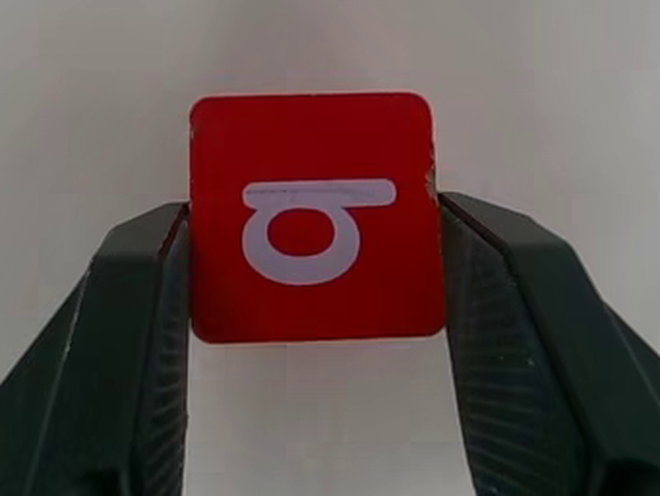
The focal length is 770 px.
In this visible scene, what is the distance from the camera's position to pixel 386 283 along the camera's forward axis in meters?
0.095

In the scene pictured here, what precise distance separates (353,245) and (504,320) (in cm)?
2.5

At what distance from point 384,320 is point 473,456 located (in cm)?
1.8

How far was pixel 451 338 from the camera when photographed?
9.5 cm

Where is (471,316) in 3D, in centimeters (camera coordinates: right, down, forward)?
(1.5, 0.7, 8.7)

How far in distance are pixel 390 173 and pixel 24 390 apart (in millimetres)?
51

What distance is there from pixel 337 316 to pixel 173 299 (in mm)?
24

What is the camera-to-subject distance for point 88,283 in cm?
7.3

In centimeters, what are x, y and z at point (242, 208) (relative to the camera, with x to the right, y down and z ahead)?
(-1.1, -0.5, 9.5)

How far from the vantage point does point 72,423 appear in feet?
0.204

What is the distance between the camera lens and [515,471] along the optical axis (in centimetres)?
7.4

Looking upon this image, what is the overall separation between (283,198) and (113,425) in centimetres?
4.1

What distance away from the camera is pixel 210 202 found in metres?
0.095

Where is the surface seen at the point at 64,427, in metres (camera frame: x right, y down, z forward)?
(-0.021, 0.014, 0.062)

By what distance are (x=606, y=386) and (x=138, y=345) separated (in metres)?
0.039

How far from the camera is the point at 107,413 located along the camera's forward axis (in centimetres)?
6.3

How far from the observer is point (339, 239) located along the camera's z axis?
95mm

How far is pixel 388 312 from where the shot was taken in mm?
95
